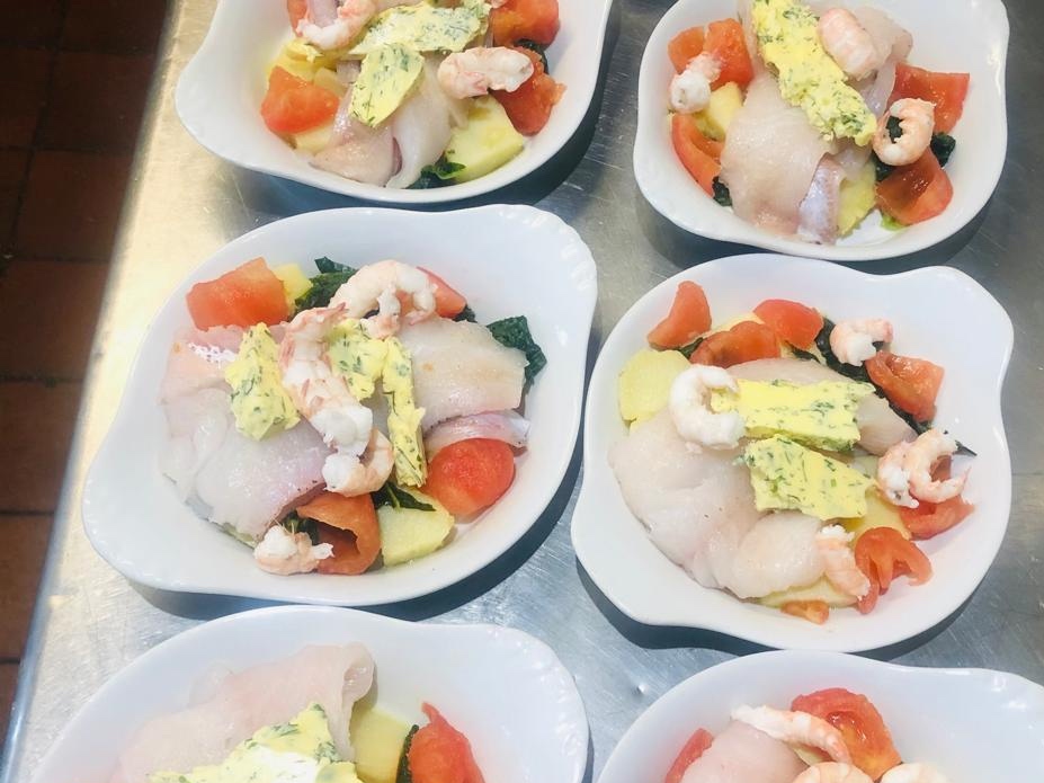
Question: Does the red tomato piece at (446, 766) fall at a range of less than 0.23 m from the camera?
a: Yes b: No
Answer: b

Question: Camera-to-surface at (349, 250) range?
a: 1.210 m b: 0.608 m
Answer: b

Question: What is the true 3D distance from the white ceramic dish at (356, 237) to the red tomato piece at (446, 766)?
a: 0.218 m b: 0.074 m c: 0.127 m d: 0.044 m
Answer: a

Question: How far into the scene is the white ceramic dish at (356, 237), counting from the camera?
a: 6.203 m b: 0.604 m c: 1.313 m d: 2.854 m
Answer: b

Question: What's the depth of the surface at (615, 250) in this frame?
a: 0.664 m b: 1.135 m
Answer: a

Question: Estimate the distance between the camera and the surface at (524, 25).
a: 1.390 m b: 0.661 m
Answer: b

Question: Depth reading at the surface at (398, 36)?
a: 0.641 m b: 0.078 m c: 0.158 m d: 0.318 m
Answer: a

